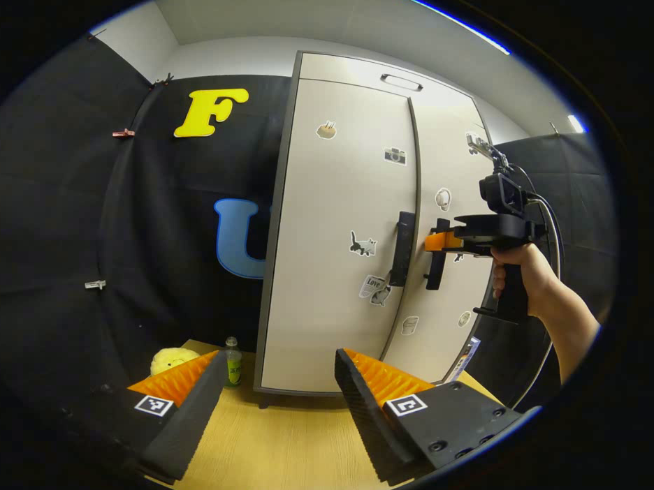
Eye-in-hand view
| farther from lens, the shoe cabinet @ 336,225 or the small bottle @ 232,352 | small bottle |
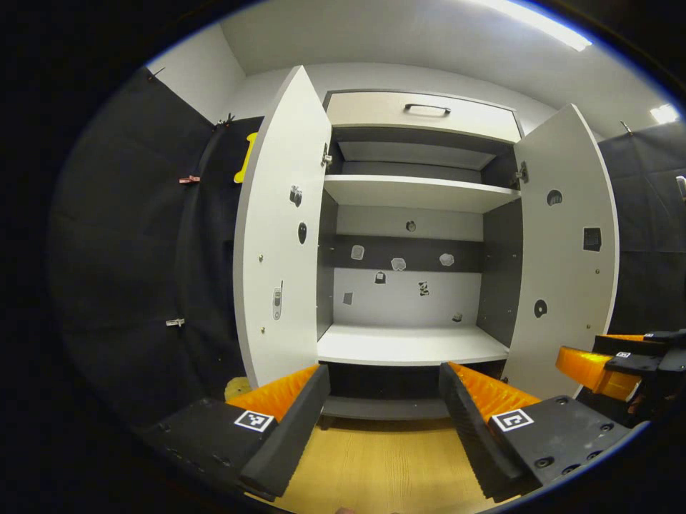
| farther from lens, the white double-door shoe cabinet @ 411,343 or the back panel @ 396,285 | back panel |
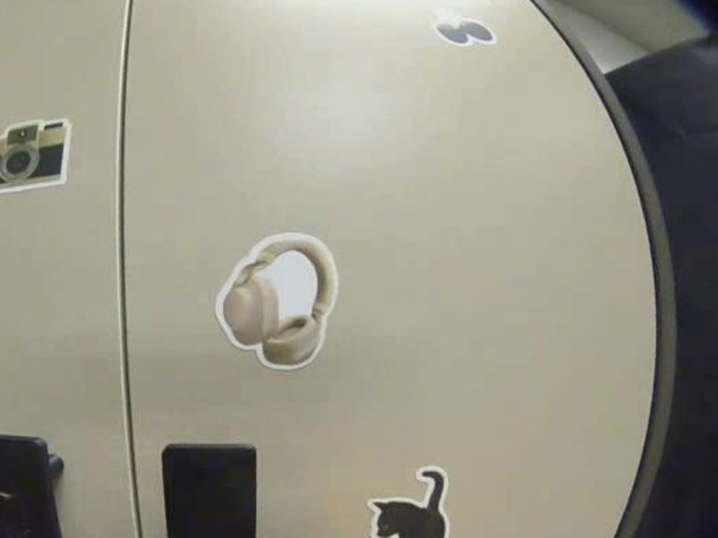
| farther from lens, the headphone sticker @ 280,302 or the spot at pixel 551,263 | spot at pixel 551,263 |
